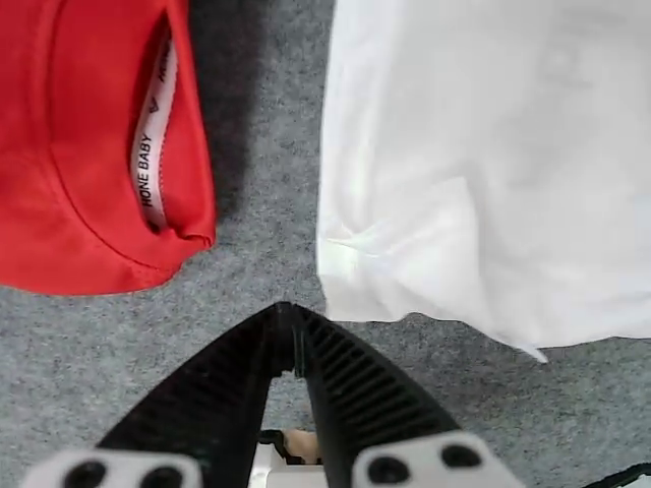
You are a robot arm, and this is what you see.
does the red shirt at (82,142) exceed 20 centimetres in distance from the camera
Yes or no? No
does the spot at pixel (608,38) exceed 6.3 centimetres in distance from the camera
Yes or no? Yes
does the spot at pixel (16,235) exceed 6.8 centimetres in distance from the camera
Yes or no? Yes
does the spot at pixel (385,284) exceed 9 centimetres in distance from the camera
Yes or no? Yes
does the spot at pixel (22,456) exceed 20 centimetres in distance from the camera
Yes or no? Yes
